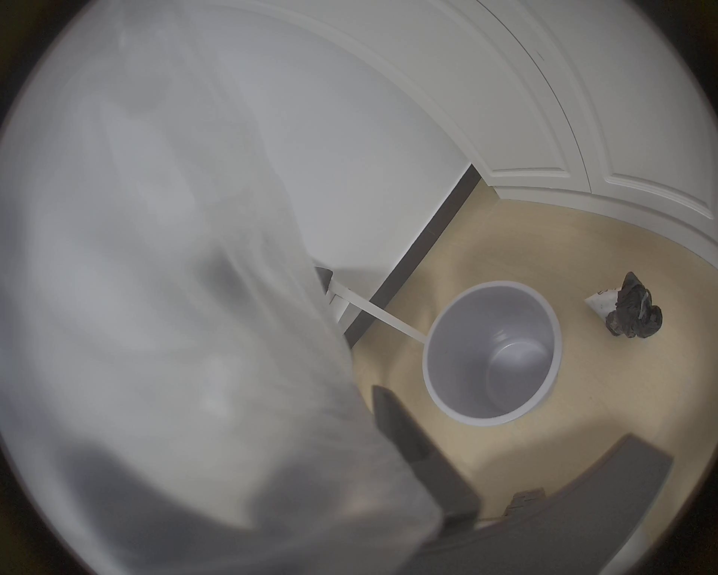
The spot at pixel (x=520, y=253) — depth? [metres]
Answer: 0.483 metres, roughly.
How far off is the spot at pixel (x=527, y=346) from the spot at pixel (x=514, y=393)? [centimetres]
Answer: My estimate is 11.3 centimetres.
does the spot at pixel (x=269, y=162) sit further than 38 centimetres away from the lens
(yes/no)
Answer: yes
